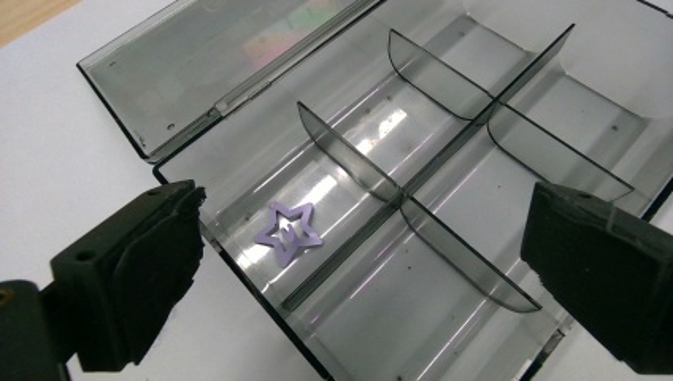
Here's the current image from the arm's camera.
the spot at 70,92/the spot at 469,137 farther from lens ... the spot at 70,92
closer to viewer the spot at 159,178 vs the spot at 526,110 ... the spot at 159,178
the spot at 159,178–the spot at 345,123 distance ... 0.091 metres
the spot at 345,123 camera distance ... 0.172 metres
